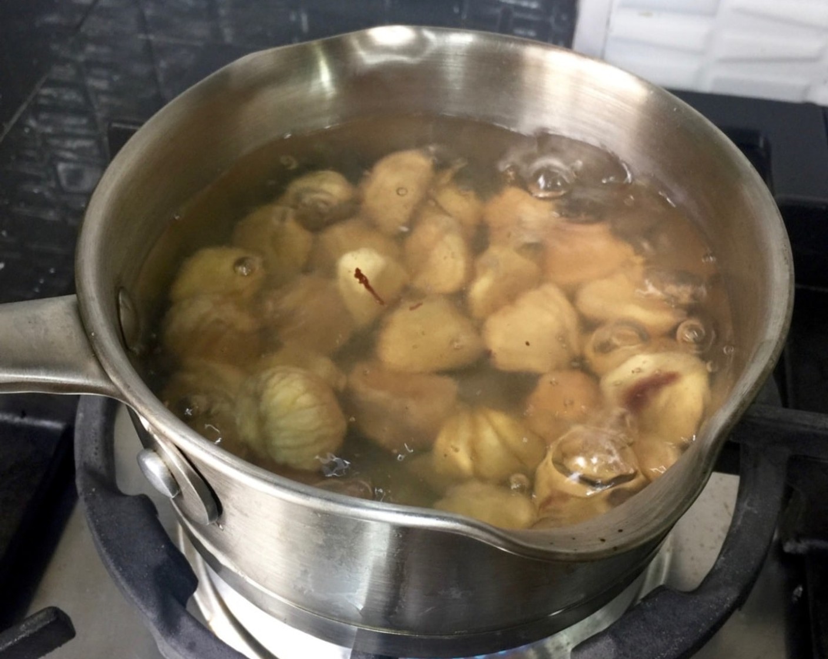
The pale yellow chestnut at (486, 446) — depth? about 11.6 inches
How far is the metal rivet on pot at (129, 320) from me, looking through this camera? about 11.7 inches
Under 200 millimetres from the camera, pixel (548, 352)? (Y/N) N
